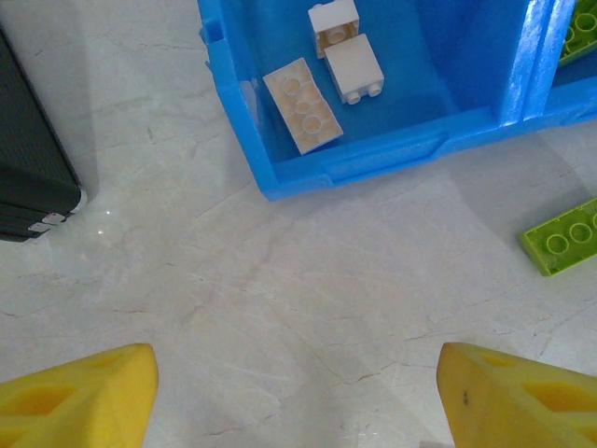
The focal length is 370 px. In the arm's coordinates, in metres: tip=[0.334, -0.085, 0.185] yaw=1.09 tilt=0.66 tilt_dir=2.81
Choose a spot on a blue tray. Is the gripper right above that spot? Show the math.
Blue tray: at (469, 65)
Where the gripper would land: (321, 323)
Offset right in the picture ≈ 0.096 m
Offset up in the picture ≈ 0.155 m
Picture right, in the arm's axes = (cos(yaw), sin(yaw)) = (cos(1.09), sin(1.09)) = (0.462, 0.887)
Picture up, in the arm's axes = (-sin(yaw), cos(yaw)) = (-0.887, 0.462)
Move = offset right × picture right + offset up × picture up = 0.096 × (0.462, 0.887) + 0.155 × (-0.887, 0.462) = (-0.093, 0.157) m
New position = tip + move = (0.334, -0.085) + (-0.093, 0.157) = (0.241, 0.072) m
Distance to move = √((-0.093)² + 0.157²) = 0.182 m
Lined up (within 0.02 m)? 0.182 ≥ 0.02, so no
